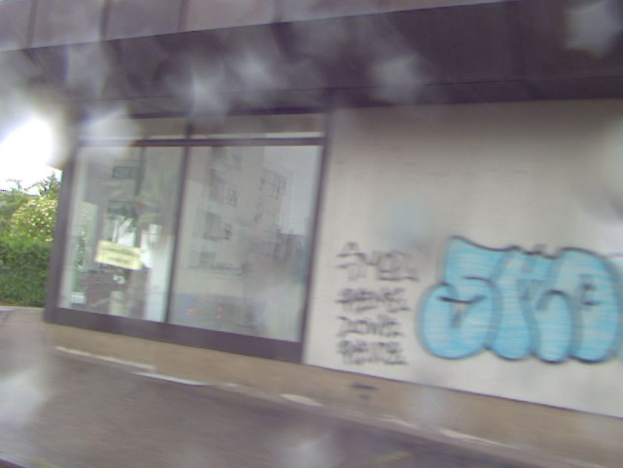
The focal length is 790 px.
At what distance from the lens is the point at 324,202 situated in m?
9.29

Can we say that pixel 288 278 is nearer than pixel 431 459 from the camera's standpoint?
No

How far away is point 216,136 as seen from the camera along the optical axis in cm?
1104

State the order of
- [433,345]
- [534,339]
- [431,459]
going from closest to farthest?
[431,459] < [534,339] < [433,345]

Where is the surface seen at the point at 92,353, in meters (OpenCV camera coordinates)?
(-3.06, 1.62, 11.03)

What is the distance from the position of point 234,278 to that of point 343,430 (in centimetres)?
405

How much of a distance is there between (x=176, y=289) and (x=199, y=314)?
527 millimetres

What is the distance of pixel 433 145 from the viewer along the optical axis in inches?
342

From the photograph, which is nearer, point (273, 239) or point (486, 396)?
point (486, 396)

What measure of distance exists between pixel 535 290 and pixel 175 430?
3.77m

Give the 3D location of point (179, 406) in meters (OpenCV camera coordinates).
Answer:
(-1.37, 1.72, 8.10)

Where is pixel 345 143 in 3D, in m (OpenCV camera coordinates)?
(0.41, -1.00, 9.29)

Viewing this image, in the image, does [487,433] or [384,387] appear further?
[384,387]

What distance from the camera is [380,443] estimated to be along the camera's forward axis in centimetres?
760

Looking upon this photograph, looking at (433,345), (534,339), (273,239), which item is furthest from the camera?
(273,239)

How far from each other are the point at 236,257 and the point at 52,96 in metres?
3.19

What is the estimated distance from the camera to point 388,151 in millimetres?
8973

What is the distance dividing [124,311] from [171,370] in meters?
1.83

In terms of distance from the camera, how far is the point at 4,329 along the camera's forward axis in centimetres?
1325

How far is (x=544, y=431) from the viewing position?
298 inches

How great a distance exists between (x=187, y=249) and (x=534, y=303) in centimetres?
476

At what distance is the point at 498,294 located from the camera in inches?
319

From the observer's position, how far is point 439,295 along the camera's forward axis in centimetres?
837
